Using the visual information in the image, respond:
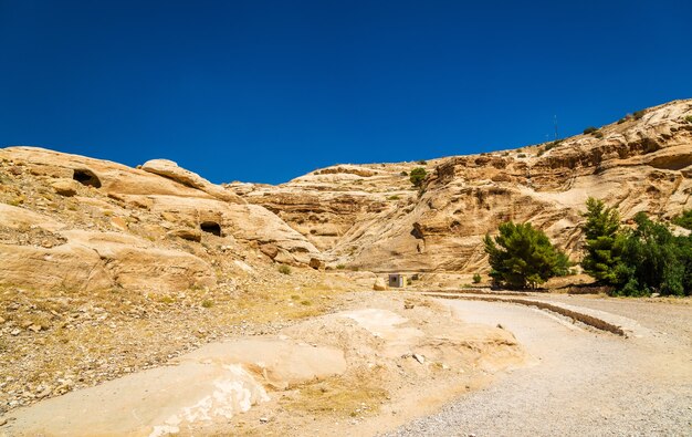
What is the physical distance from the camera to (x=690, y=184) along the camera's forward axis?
39500 mm

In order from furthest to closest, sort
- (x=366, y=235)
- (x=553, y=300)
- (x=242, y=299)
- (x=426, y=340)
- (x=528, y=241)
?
1. (x=366, y=235)
2. (x=528, y=241)
3. (x=553, y=300)
4. (x=242, y=299)
5. (x=426, y=340)

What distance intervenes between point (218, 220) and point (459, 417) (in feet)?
49.0

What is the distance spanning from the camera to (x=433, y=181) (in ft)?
165

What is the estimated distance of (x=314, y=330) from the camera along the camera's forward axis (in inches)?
396

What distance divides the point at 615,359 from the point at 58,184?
53.7 ft

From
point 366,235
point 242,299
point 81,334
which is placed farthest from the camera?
point 366,235

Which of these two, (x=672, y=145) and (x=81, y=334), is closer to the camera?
(x=81, y=334)

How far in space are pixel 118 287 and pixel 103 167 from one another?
961 cm

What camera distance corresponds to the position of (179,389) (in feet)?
21.1

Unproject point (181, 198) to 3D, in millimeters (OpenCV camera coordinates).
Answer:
(-7197, -872, 18656)

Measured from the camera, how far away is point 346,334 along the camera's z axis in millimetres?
9914

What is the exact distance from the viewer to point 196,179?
790 inches

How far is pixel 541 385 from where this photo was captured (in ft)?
26.9

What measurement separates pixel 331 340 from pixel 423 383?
2.32m

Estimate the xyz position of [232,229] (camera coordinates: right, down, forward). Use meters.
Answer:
(-5.24, 0.51, 19.67)

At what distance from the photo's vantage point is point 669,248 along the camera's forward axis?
2161 cm

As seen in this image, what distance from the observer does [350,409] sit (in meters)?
7.03

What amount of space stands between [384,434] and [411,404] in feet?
4.36

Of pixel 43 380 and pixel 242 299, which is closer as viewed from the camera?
pixel 43 380

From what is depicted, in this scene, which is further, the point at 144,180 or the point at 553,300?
the point at 553,300

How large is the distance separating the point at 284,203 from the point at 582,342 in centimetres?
5104

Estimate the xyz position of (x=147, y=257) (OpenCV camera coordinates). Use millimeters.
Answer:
(-5133, 1001, 11008)
